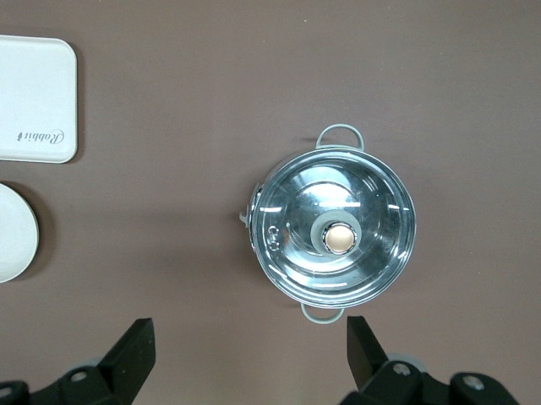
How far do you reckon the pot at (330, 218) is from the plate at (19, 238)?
58.1 cm

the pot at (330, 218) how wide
24.1 cm

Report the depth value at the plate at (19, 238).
61.1 cm

